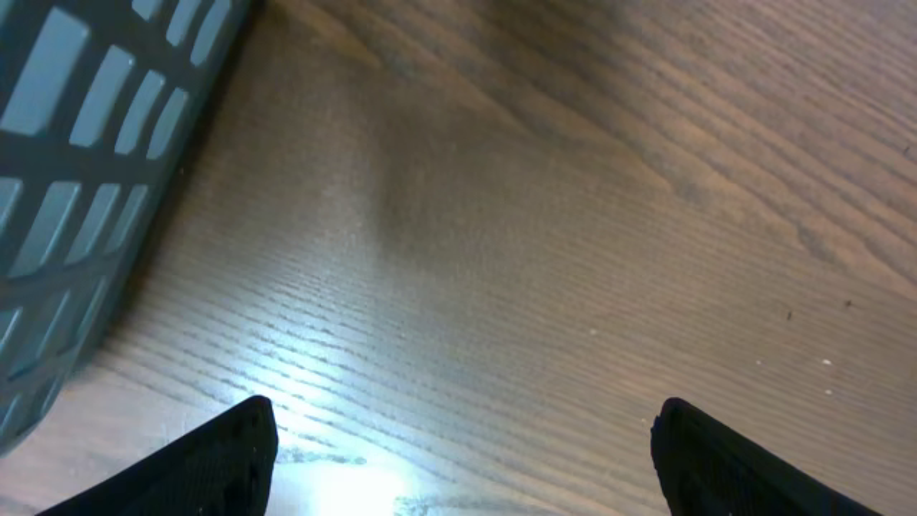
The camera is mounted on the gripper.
Report the horizontal and vertical correction that brings the gripper in line with the gray basket at (65, 172).
left by 9.9 cm, up by 4.1 cm
What's the approach-axis offset to the gray basket at (65, 172) from the fingertips?
approx. 4.2 cm
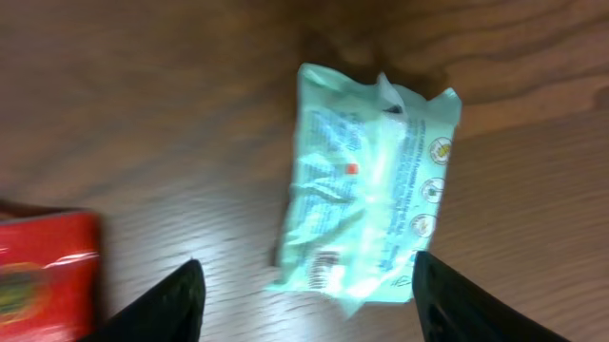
What's the approach-axis offset to the red packet at (43, 275) from the fingertips?
approx. 4.5 cm
